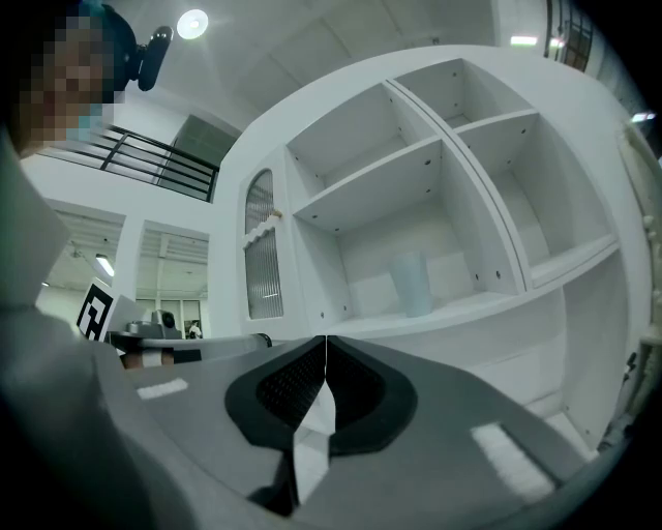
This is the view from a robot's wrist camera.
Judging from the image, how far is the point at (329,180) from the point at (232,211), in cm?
About 109.6 cm

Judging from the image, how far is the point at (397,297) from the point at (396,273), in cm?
About 20.5 cm

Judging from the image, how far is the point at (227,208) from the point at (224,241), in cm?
About 37.6 cm

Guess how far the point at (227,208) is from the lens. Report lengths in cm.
About 135.7 cm

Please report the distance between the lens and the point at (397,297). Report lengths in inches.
About 18.0 in

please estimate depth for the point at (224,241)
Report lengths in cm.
About 125.7 cm

